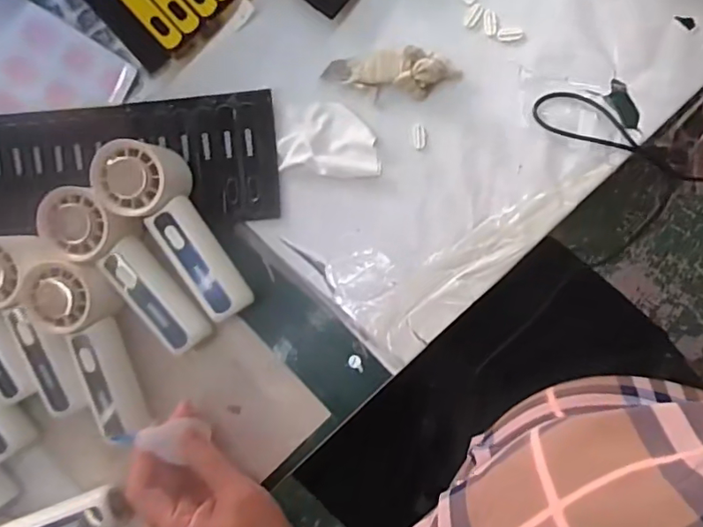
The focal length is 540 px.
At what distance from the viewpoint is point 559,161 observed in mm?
406

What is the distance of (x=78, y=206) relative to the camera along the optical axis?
0.462 metres

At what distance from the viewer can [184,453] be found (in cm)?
42.8

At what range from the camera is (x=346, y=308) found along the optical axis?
1.484 ft

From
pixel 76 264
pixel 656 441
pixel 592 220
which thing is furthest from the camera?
pixel 592 220

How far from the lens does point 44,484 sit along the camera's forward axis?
529mm

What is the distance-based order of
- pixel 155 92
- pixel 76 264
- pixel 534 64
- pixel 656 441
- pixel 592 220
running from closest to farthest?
pixel 656 441, pixel 534 64, pixel 76 264, pixel 155 92, pixel 592 220

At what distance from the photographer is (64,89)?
0.525 meters

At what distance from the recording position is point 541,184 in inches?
16.12

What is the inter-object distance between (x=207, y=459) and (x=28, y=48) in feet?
1.283

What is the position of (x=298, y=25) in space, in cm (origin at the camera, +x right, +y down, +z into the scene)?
(-4.0, -19.5, 45.2)

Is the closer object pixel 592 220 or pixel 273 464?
pixel 273 464

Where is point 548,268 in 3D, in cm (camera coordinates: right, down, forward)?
(20.8, 0.5, 54.1)

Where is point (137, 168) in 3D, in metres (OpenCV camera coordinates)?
(-0.160, -0.073, 0.443)

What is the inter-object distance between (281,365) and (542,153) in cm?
27.9

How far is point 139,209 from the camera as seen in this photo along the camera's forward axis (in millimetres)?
436

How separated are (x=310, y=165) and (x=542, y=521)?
313 millimetres

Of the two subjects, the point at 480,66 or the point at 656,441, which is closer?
the point at 656,441

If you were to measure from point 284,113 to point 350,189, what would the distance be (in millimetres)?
85

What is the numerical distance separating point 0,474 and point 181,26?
421 millimetres

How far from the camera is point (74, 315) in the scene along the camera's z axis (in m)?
0.459

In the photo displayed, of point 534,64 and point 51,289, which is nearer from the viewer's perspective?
point 534,64

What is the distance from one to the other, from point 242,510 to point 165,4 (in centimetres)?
40.8
